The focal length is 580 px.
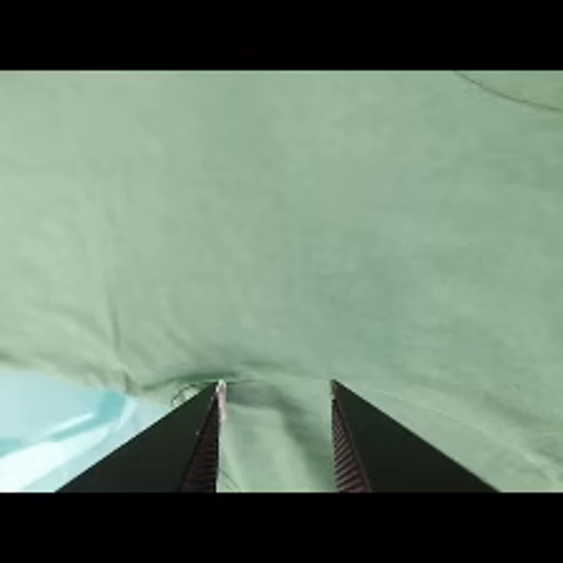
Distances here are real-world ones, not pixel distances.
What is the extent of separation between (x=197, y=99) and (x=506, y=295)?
17.5cm

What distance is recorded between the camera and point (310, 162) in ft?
0.89

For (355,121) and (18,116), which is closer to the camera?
(355,121)

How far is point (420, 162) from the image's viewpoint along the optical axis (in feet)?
0.80

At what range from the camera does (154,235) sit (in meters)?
0.34

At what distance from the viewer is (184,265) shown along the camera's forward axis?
13.02 inches

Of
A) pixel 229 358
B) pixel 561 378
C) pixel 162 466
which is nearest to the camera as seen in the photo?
pixel 162 466

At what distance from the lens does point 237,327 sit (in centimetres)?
32.4

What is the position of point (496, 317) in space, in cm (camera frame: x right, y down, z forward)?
(10.8, 0.2, 24.6)

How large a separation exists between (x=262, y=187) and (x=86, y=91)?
0.410 feet

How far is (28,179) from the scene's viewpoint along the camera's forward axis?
377 millimetres

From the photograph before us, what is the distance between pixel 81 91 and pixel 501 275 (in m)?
0.25

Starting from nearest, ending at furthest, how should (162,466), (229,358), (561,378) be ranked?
(162,466) < (561,378) < (229,358)

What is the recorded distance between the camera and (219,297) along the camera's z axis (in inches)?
12.76

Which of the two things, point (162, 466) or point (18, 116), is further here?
point (18, 116)

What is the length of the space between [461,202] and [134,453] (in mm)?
182

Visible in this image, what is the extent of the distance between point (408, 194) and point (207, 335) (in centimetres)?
14.3

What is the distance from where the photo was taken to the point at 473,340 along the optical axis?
25.4 centimetres

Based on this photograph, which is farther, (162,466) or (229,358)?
(229,358)

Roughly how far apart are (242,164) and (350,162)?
5.8 centimetres

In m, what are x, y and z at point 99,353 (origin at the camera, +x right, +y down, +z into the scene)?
(-0.099, 0.027, 0.392)

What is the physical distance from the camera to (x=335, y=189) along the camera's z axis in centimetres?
26.8

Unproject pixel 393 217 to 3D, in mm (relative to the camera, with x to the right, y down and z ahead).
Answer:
(66, -43, 257)
